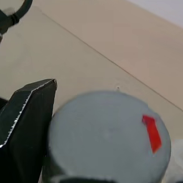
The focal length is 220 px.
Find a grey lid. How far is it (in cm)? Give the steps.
Position in the image: (109, 137)
Opposite edges: (49, 126), (170, 153)
Size in pixels = sqrt((170 - 49)^2 + (153 - 126)^2) = 124 px
Physical size: about 4.4 cm
Distance from the camera = focal length * physical size / size in pixels = 220 * 4.4 / 124 = 7.8 cm
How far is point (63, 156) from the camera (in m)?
0.067
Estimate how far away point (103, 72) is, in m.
0.382
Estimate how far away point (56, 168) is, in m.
0.066
